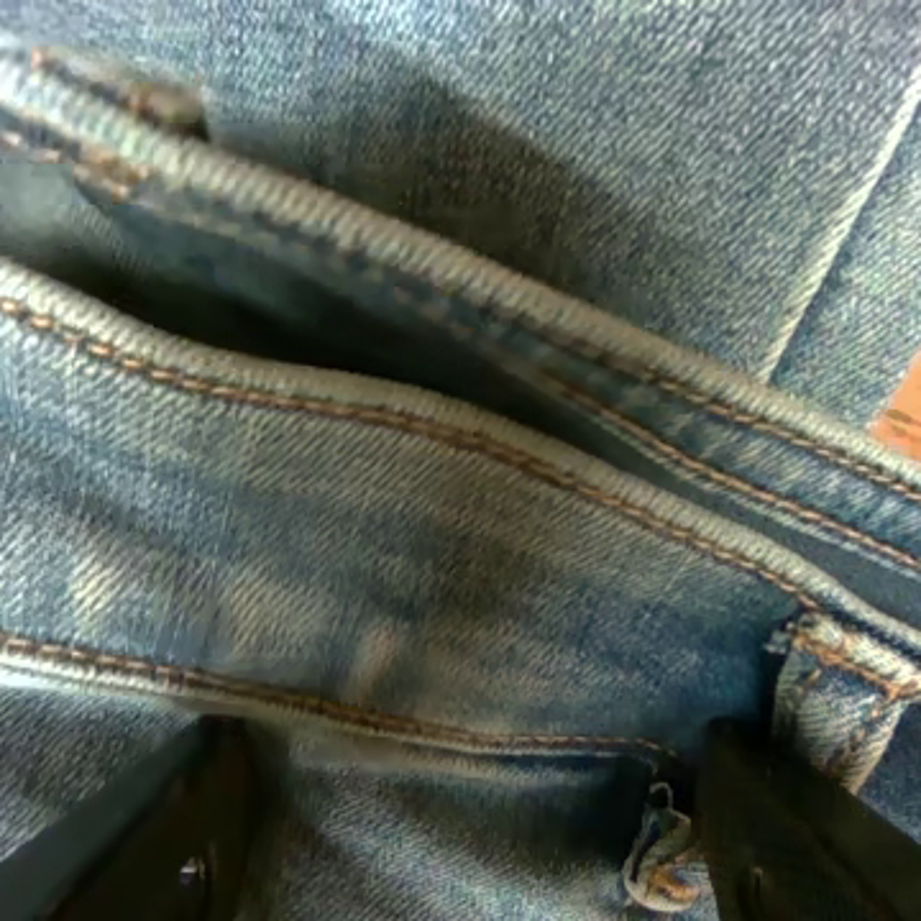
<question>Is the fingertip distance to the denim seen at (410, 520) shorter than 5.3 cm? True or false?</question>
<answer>True</answer>
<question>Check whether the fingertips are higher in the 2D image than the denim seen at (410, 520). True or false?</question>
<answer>False</answer>
